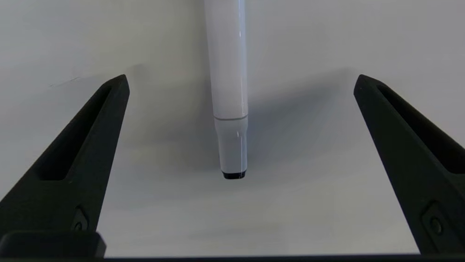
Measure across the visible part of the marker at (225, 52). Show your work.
Real span: about 1.6 cm
Edge pixels: (208, 53), (246, 51)
Span in pixels = sqrt((246 - 208)^2 + (53 - 51)^2) = 38 px
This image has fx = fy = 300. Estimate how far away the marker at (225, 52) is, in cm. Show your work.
Depth = focal length * real span / span in pixels = 300 * 1.6 / 38 = 12.6 cm
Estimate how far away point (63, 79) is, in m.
0.146
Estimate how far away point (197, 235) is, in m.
0.190
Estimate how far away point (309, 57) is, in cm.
14.1
